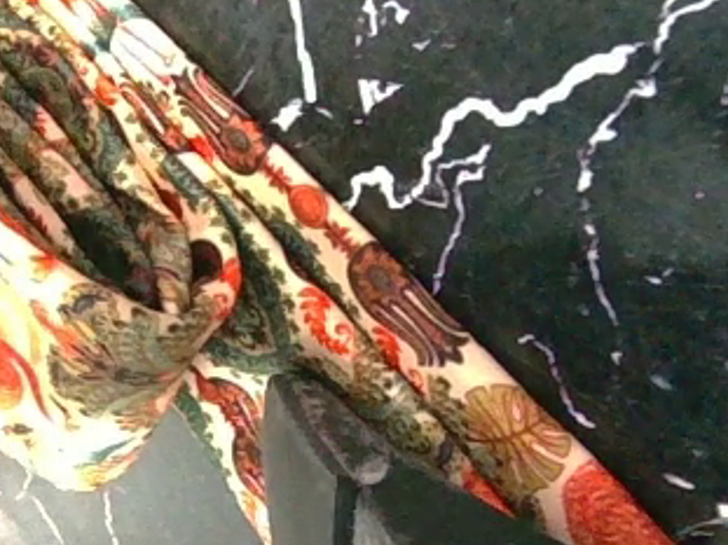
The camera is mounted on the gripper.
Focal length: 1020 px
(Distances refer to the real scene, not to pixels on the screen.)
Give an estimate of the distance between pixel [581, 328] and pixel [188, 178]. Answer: 56 millimetres.
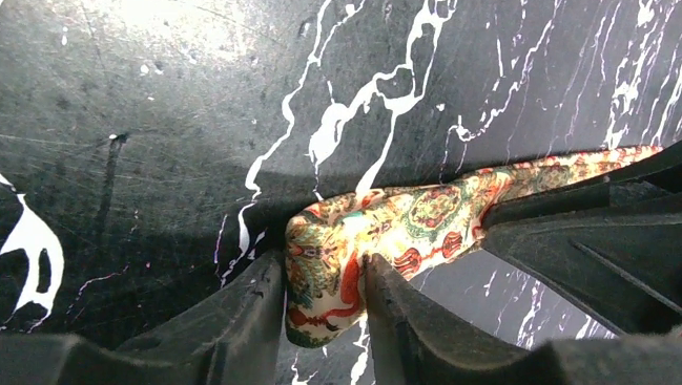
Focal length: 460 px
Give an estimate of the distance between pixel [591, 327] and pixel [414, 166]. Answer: 358 millimetres.
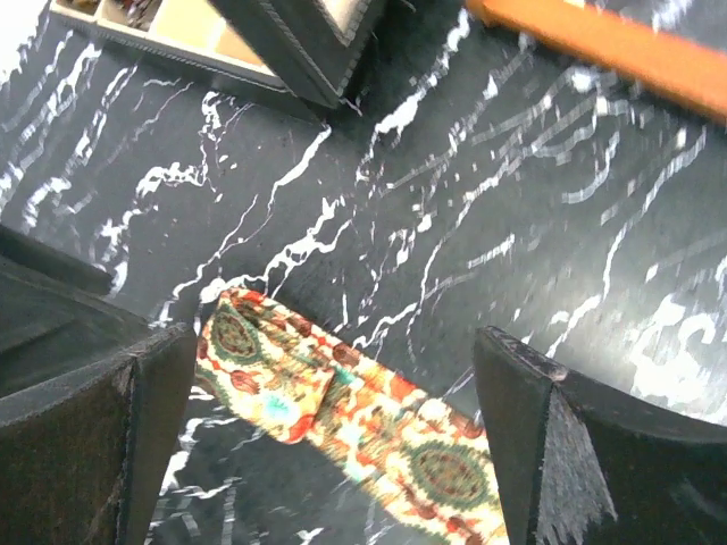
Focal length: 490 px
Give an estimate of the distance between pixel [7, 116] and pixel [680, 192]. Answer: 539 millimetres.
